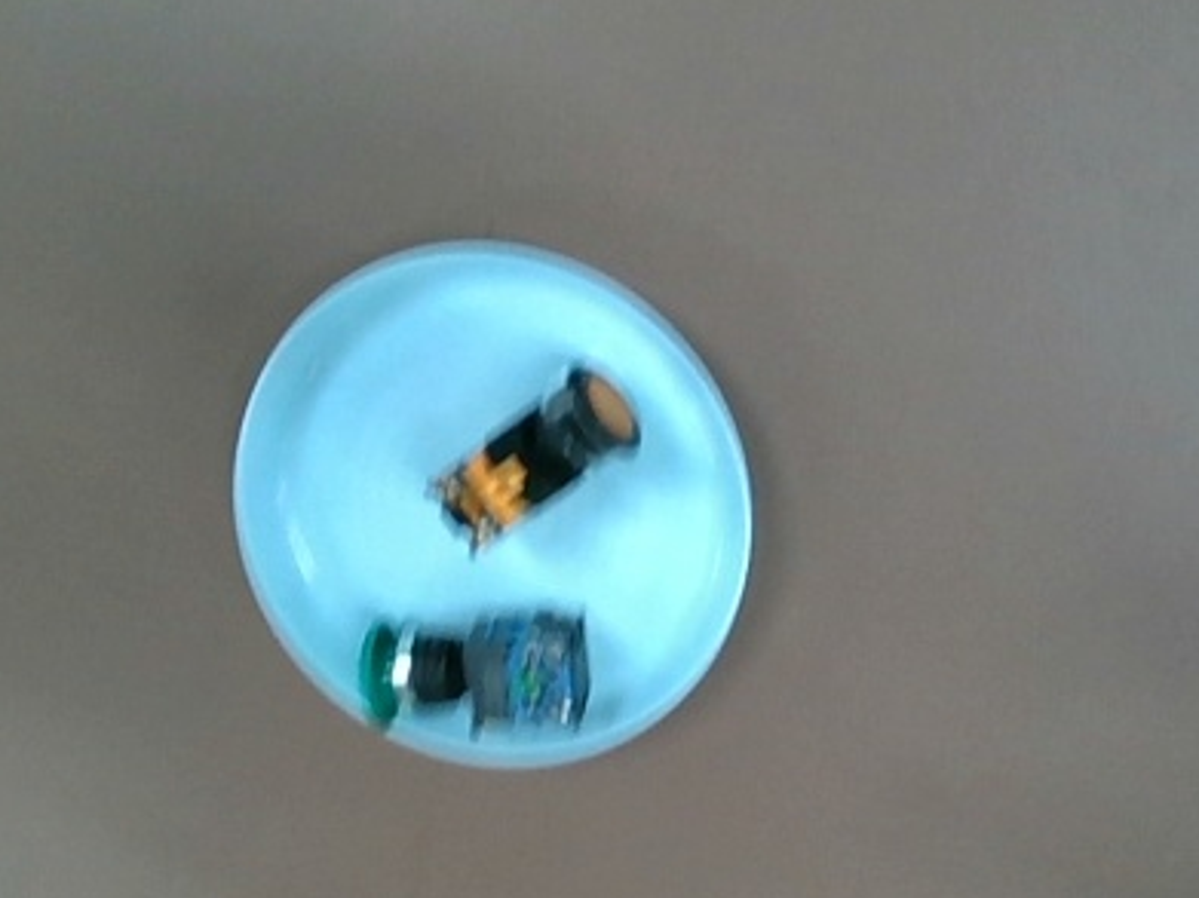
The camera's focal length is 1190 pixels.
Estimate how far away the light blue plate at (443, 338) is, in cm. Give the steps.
Actual size ≈ 18.6 cm
Edge pixels: (234, 505), (749, 505)
Apparent size = 749 - 234 = 515 px
Distance from the camera = focal length * actual size / apparent size = 1190 * 18.6 / 515 = 43.0 cm
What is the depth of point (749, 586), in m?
0.423
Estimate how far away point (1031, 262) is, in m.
0.375
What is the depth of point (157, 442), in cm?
44.9
